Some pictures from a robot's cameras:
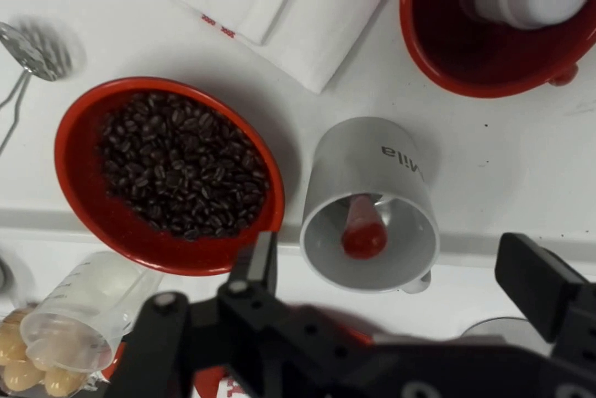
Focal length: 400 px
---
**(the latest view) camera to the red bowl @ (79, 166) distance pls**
11.7 inches

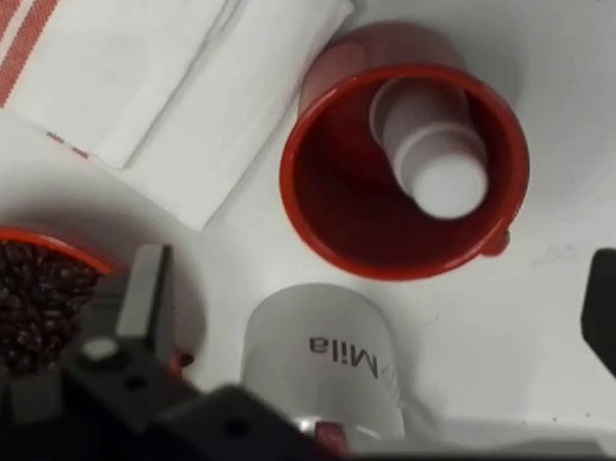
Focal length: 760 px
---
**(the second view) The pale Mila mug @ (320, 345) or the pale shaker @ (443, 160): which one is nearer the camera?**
the pale shaker

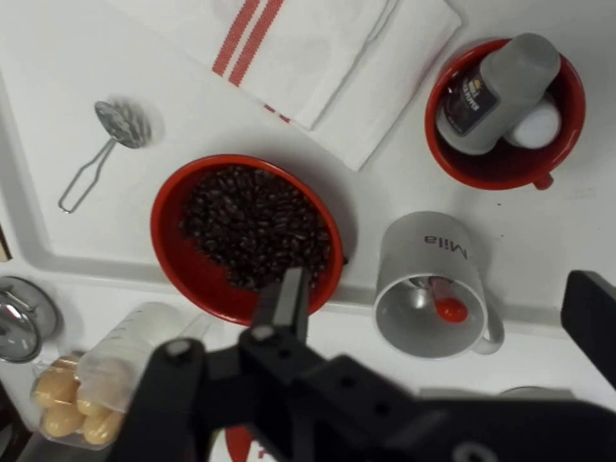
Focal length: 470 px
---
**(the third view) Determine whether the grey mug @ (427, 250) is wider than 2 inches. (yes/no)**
yes

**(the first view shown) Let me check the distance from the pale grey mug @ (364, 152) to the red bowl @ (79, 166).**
8.2 inches

